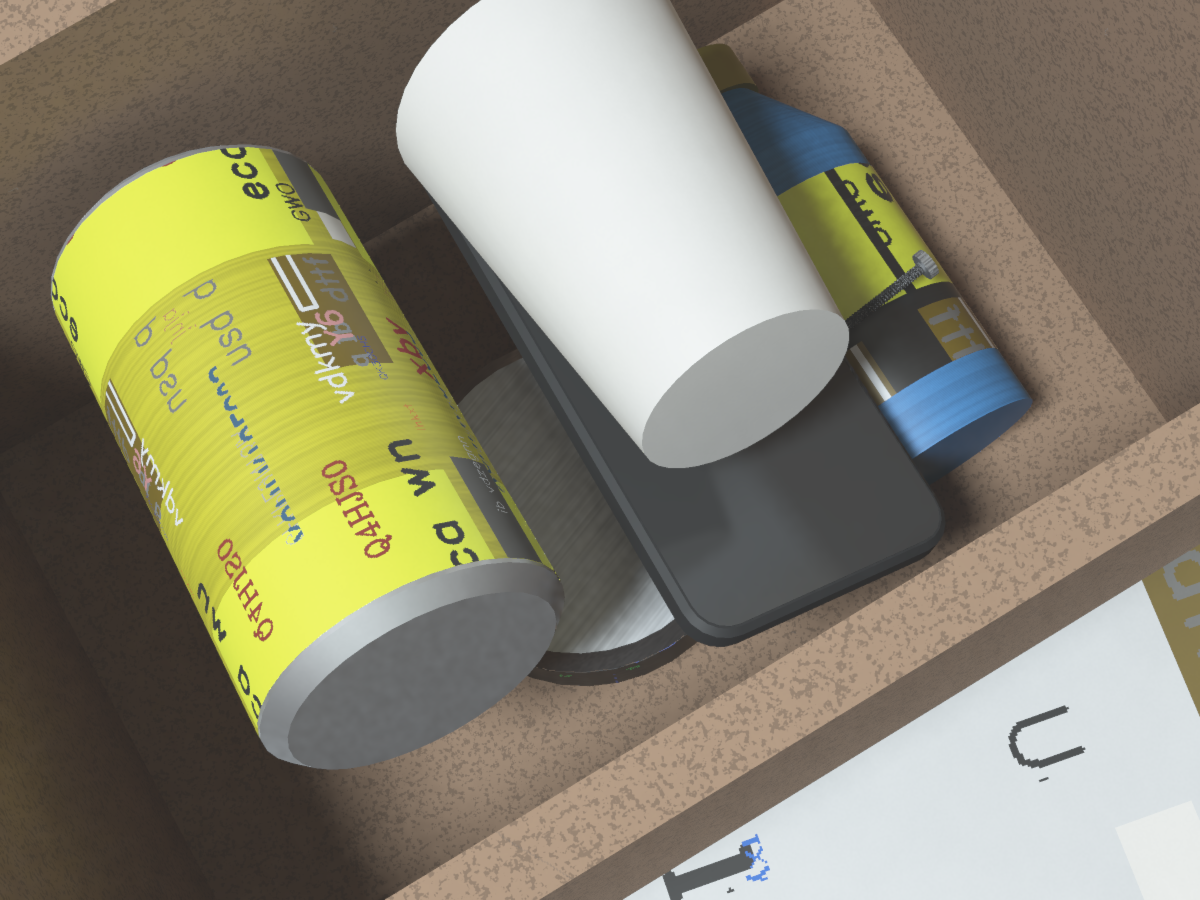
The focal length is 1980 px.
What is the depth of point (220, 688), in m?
0.514
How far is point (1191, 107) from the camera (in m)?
0.405
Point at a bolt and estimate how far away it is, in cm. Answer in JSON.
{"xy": [898, 285], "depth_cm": 47.0}
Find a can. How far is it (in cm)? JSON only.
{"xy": [302, 458], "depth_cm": 37.6}
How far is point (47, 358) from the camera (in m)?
0.498
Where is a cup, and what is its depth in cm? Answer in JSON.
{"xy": [625, 217], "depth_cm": 38.5}
